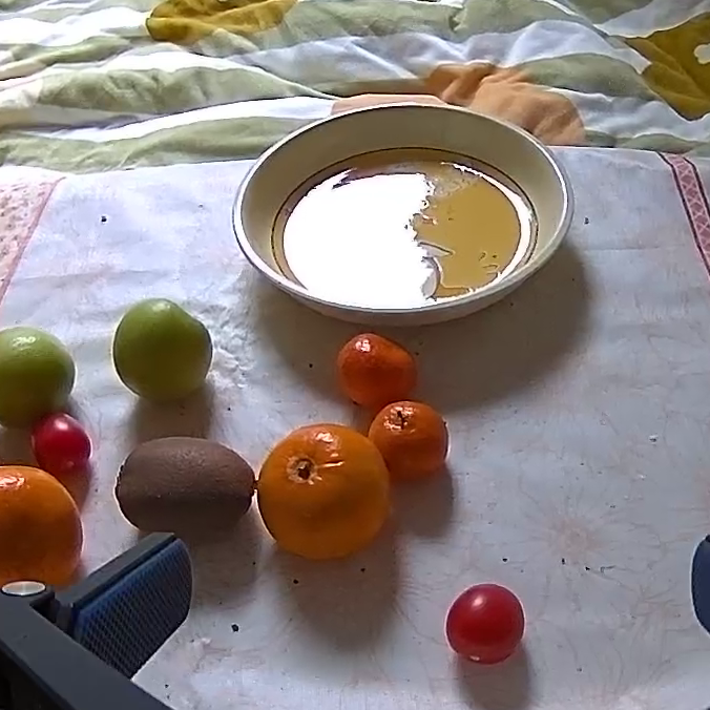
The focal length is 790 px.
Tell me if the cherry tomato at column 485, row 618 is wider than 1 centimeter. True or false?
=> True.
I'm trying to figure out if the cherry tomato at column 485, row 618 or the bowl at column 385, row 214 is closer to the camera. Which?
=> The cherry tomato.
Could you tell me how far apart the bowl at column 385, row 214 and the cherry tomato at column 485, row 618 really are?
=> 0.274 meters.
